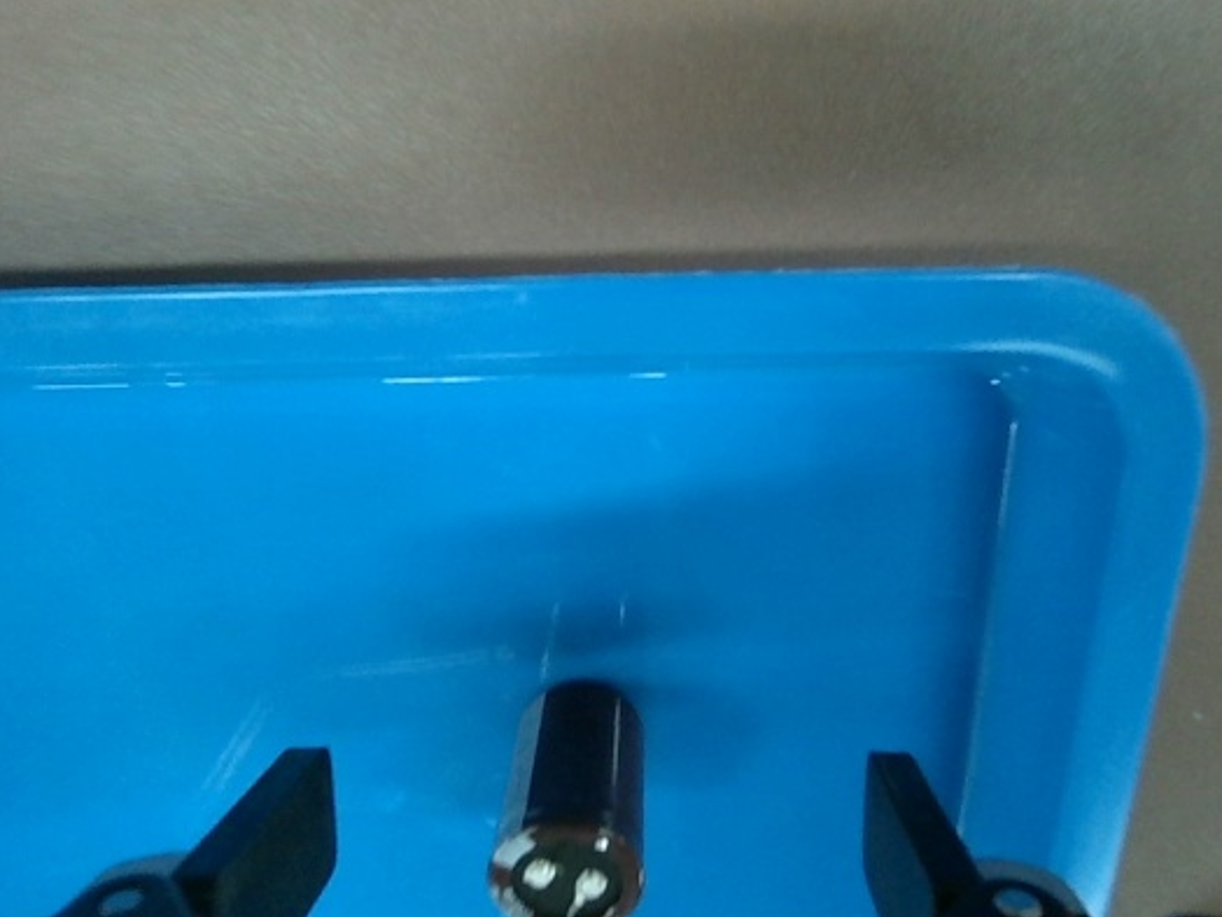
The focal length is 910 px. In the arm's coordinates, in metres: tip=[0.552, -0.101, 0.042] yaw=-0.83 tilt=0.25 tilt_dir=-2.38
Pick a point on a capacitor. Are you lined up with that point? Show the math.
Capacitor: at (579, 810)
Spot straight below the gripper: (609, 658)
Error right in the picture ≈ -0.005 m
Error up in the picture ≈ -0.009 m
Picture right, in the arm's axes = (cos(yaw), sin(yaw)) = (cos(-0.83), sin(-0.83)) = (0.675, -0.738)
Picture up, in the arm's axes = (-sin(yaw), cos(yaw)) = (0.738, 0.675)
Move = error right × picture right + error up × picture up = -0.005 × (0.675, -0.738) + (-0.009) × (0.738, 0.675) = (-0.010, -0.002) m
Target = tip + move = (0.552, -0.101) + (-0.010, -0.002) = (0.542, -0.103) m
Distance to move = √((-0.010)² + (-0.002)²) = 0.010 m
Lined up (within 0.02 m)? 0.010 < 0.02, so yes
